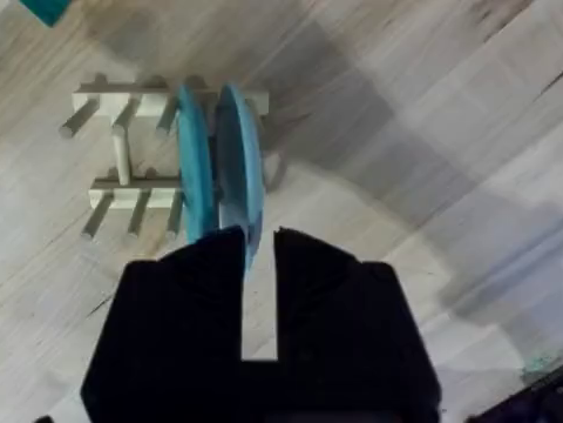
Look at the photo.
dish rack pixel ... (127, 159)
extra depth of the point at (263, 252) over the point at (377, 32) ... 0.068 m.
